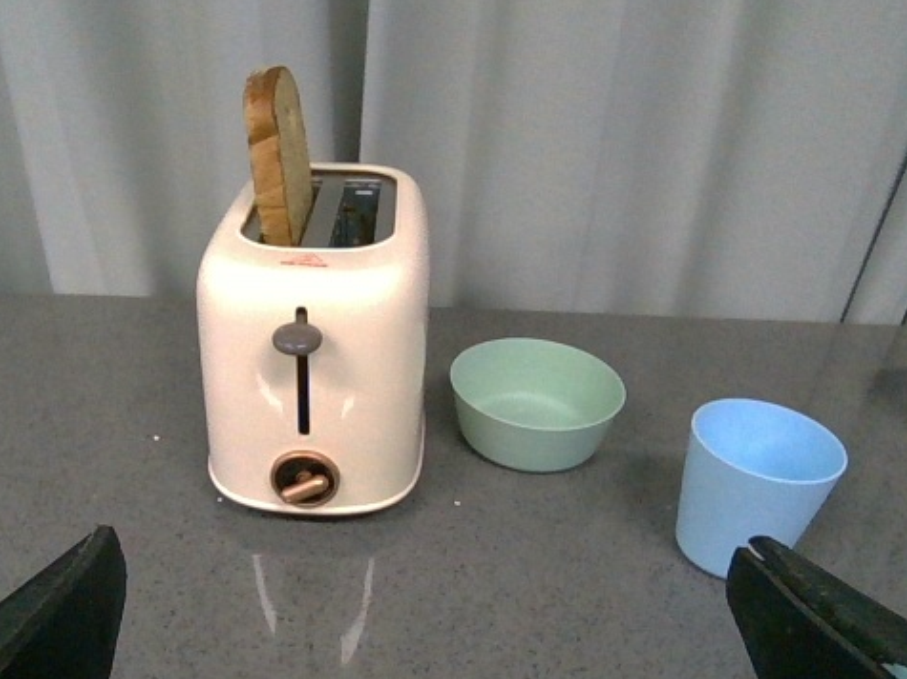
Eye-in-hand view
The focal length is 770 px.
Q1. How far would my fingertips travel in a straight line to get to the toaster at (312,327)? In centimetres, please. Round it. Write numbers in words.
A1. twenty-eight centimetres

